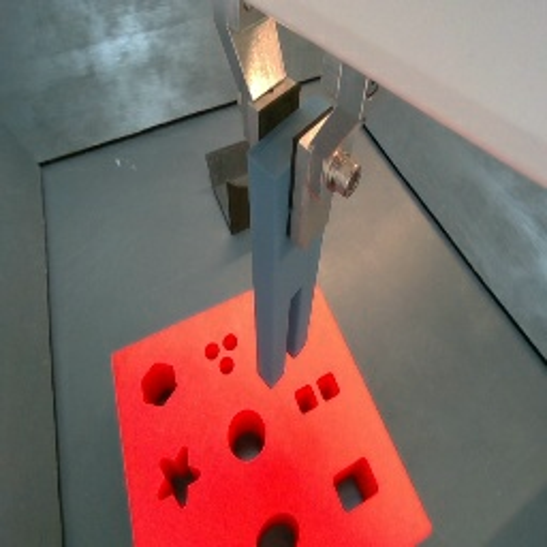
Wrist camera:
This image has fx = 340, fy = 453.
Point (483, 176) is 5.9 centimetres above the table.
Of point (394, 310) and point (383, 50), point (394, 310) is lower.
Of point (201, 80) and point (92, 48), point (92, 48) is higher.
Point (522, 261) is 3.8 centimetres above the table.
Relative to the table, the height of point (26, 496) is 3.0 centimetres.
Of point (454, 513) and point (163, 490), point (454, 513) is lower.
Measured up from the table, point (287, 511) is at 5.0 centimetres.
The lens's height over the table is 35.9 centimetres.
